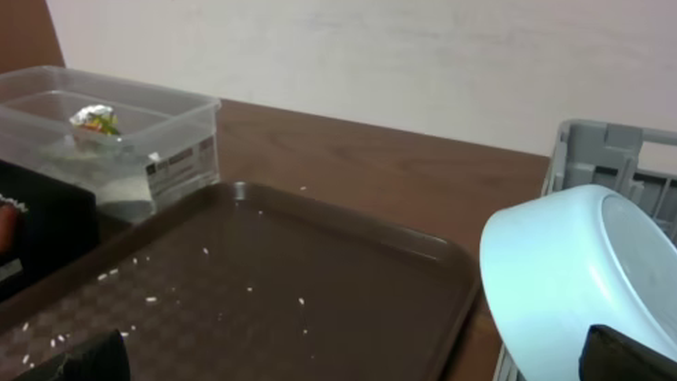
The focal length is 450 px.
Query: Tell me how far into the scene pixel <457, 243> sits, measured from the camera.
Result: Its depth is about 41.1 cm.
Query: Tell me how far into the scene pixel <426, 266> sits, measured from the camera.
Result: Its depth is about 38.2 cm.
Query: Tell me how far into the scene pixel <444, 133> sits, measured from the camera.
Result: Its depth is about 63.3 cm.
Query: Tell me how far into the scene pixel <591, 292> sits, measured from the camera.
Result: Its depth is about 15.0 cm.
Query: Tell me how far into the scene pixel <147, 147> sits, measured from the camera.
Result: Its depth is about 40.8 cm.
